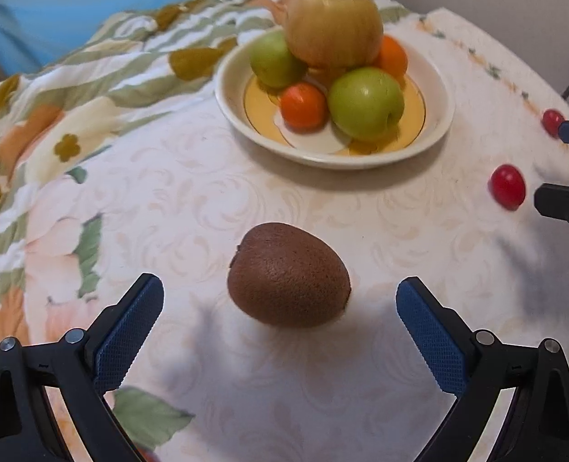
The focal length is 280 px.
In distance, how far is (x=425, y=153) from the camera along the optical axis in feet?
0.649

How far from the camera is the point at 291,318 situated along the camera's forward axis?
0.133 m

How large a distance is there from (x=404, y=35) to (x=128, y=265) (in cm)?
41.7

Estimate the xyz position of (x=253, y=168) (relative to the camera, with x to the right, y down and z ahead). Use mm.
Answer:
(-23, -46, 203)

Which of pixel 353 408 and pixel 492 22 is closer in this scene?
pixel 353 408

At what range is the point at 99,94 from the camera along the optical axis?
552mm

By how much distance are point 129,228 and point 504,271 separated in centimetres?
27.8

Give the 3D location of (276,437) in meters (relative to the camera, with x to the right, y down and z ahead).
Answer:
(-0.004, 0.120, 0.130)

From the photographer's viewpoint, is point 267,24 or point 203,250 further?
point 267,24

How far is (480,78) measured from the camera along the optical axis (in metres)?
0.238

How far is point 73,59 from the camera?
513 mm

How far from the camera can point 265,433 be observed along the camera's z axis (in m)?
0.131

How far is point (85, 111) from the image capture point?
0.471 meters

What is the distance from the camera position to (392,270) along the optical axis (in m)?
0.165

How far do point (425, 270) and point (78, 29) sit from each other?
152.8 centimetres

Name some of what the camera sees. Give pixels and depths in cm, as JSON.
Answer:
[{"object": "brown kiwi", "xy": [289, 275], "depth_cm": 13.0}, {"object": "cream bowl", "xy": [443, 101], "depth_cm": 18.5}]

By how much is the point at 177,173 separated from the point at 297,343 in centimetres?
15.4

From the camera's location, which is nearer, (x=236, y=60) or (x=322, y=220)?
(x=322, y=220)
